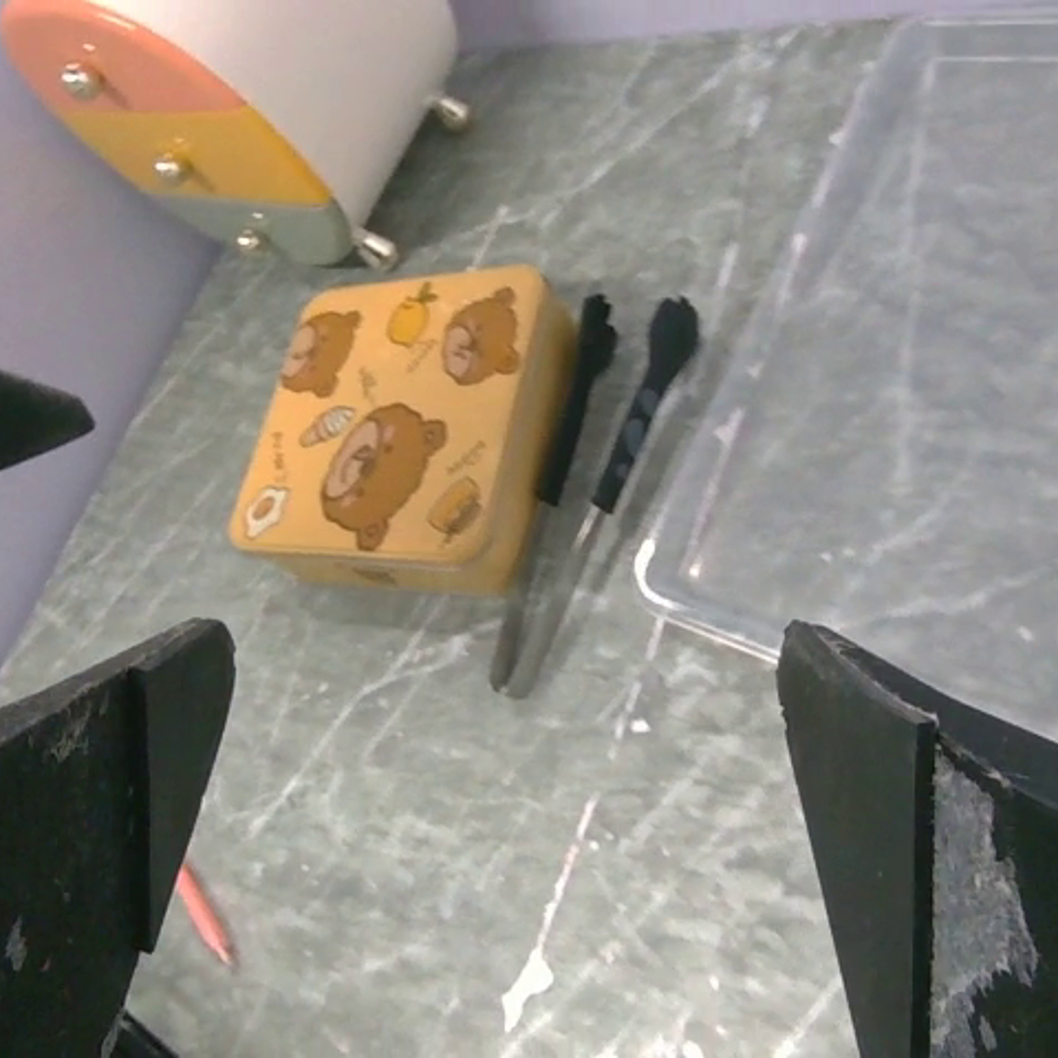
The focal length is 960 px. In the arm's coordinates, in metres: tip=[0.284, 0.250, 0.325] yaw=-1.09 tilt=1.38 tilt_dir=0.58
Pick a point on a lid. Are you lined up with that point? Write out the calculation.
Lid: pixel (382, 468)
Where the gripper would land, going straight down: (888, 881)
Gap right in the image ≈ -0.224 m
Gap up in the image ≈ 0.224 m
Image right, in the arm's axes = (cos(yaw), sin(yaw)) = (cos(-1.09), sin(-1.09)) = (0.462, -0.887)
Image up, in the arm's axes = (-sin(yaw), cos(yaw)) = (0.887, 0.462)
Move = gap right * image right + gap up * image up = -0.224 * (0.462, -0.887) + 0.224 * (0.887, 0.462) = (0.095, 0.302) m
Goal = tip + move = (0.284, 0.250) + (0.095, 0.302) = (0.379, 0.552) m
Length of the move = sqrt(0.095^2 + 0.302^2) = 0.317 m
Lined up (within 0.02 m)? 0.317 >= 0.02, so no
